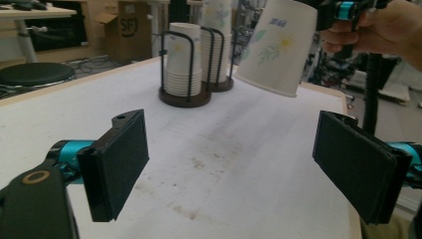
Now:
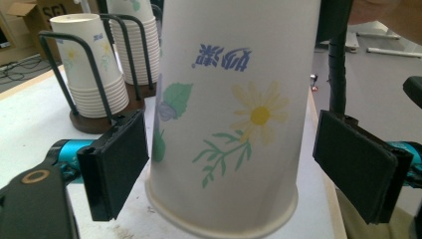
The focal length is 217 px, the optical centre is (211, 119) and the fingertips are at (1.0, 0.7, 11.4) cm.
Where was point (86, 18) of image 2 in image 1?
[192, 26]
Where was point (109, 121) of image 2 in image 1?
[188, 100]
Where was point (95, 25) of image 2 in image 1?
[197, 31]
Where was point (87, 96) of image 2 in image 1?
[178, 78]
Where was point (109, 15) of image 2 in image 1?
[205, 27]
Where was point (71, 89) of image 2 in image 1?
[167, 72]
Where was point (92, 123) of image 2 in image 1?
[174, 99]
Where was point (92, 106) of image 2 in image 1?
[178, 86]
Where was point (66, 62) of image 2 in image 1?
[171, 52]
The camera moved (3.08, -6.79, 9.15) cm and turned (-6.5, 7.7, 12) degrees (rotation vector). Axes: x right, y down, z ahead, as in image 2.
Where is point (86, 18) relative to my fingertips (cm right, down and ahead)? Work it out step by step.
Match in image 1: (192, 26)
Lens distortion: small
Without the rotation = (192, 26) rotated by (6.5, -7.7, -12) degrees = (137, 2)
Disparity in x = 137 - 86 = 51 px
Pixels from centre = 137 - 211 = -74 px
Depth = (focal length * move right - pixels from centre * move ahead) / disparity = (217 * 3.08 - (-74) * 9.15) / 51 = (668.36 - (-677.1)) / 51 = 1345.46 / 51 = 26.4 cm
Right of the camera ≈ -15.5 cm
Down from the camera ≈ -12.4 cm
Offset = (right, down, depth) - fingertips = (-15.5, -12.4, 26.4) - (1.0, 0.7, 11.4) = (-16.5, -13.1, 15.0) cm
Would closing now pinch that exact spot? no
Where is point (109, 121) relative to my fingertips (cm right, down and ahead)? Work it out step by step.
Match in image 1: (188, 100)
Lens distortion: small
Without the rotation = (188, 100) rotated by (6.5, -7.7, -12) degrees = (151, 83)
Disparity in x = 151 - 109 = 42 px
Pixels from centre = 151 - 211 = -60 px
Depth = (focal length * move right - pixels from centre * move ahead) / disparity = (217 * 3.08 - (-60) * 9.15) / 42 = (668.36 - (-549)) / 42 = 1217.36 / 42 = 29.0 cm
Right of the camera = (x - centre x) * depth / focal length = (109 - 211) * 29.0 / 217 = -13.6 cm
Down from the camera = (y - centre y) * depth / focal length = (121 - 119) * 29.0 / 217 = 0.3 cm
Offset = (right, down, depth) - fingertips = (-13.6, 0.3, 29.0) - (1.0, 0.7, 11.4) = (-14.6, -0.4, 17.6) cm
Would closing now pinch that exact spot? no
